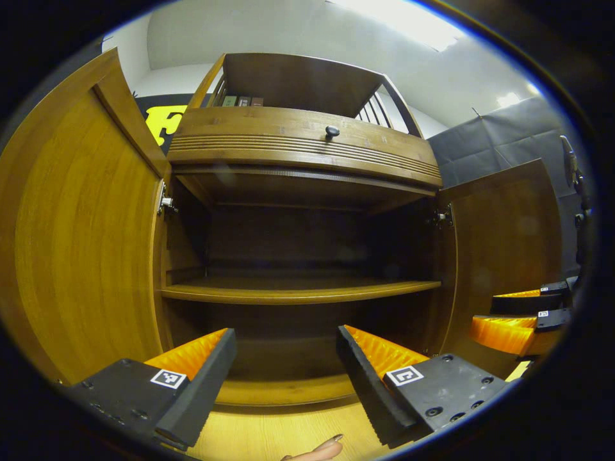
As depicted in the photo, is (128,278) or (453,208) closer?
(128,278)

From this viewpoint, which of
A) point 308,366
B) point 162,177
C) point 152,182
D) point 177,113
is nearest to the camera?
point 152,182

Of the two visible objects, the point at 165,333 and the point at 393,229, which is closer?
the point at 165,333

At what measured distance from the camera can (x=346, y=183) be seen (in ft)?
1.214

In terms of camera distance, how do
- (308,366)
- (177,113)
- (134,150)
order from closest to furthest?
(134,150)
(308,366)
(177,113)

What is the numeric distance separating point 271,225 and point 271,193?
0.548ft

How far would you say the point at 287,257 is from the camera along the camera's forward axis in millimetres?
647

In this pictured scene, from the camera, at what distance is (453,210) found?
359 millimetres

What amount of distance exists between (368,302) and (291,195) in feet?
1.622

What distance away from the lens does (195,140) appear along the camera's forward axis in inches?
11.25

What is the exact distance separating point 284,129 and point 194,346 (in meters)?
0.379

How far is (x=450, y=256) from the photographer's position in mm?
358

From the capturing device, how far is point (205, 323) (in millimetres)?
514

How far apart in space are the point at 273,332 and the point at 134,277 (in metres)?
0.544

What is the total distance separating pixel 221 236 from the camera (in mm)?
604

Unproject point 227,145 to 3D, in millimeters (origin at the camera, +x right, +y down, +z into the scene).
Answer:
(-130, -164, 299)

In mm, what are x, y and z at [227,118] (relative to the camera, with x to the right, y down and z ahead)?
(-143, -243, 311)

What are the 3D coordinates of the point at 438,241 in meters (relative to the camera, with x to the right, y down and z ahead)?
(0.299, 0.027, 0.398)

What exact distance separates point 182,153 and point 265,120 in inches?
6.55

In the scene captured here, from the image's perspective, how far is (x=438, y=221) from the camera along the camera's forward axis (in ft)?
1.305

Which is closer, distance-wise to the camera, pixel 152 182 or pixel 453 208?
pixel 152 182

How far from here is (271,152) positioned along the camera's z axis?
31.4 cm

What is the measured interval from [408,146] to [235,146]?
37.2 centimetres
